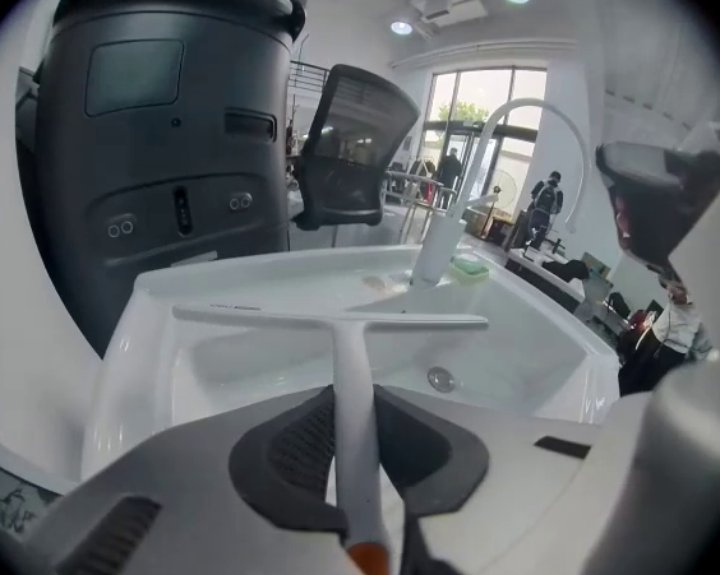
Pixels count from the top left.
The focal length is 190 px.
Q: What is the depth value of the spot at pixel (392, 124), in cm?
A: about 66.7 cm
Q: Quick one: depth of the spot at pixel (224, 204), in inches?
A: about 12.6 in
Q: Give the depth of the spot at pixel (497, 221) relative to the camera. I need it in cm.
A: about 360.7 cm
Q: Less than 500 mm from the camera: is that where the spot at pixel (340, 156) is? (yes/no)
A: no
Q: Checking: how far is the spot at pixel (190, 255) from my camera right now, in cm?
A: about 30.1 cm
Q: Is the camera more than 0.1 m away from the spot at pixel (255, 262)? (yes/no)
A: yes
